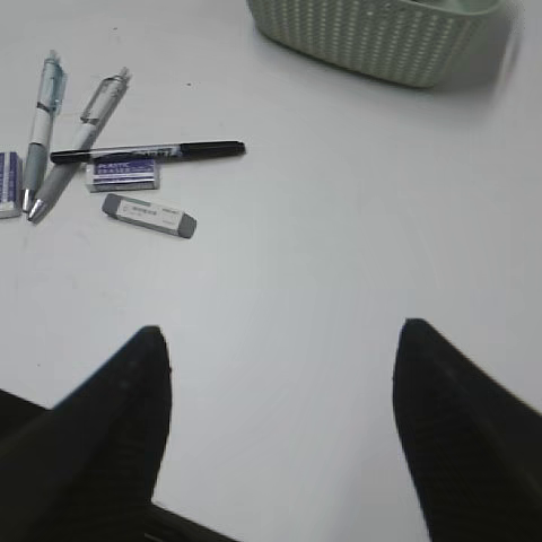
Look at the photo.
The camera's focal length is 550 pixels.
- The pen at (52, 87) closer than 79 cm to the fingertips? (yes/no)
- yes
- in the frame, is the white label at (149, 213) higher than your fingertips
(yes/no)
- yes
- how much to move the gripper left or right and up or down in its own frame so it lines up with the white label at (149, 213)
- left by 9.1 cm, down by 6.4 cm
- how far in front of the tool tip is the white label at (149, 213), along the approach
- 26.6 cm
